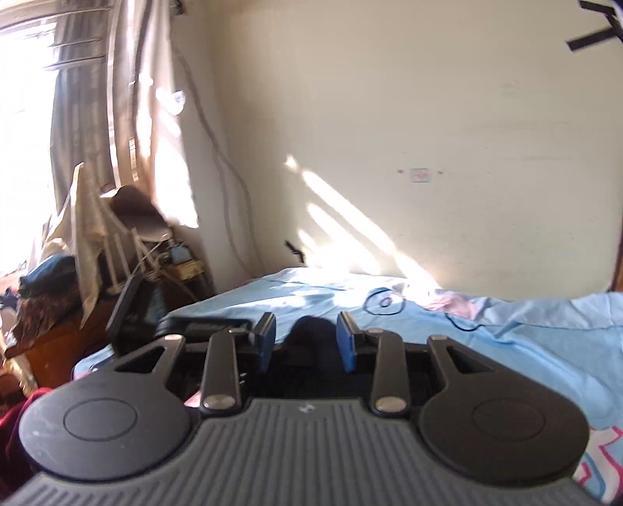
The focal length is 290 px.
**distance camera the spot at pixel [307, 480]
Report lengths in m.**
0.036 metres from the camera.

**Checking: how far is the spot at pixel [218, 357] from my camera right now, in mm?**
Roughly 75 millimetres from the viewpoint.

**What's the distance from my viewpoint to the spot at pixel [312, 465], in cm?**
Its depth is about 3.9 centimetres.

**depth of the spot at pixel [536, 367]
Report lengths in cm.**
The spot at pixel [536, 367] sits about 21.3 centimetres away.

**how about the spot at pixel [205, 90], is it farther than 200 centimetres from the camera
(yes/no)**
no

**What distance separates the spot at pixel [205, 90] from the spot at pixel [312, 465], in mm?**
~1000 millimetres

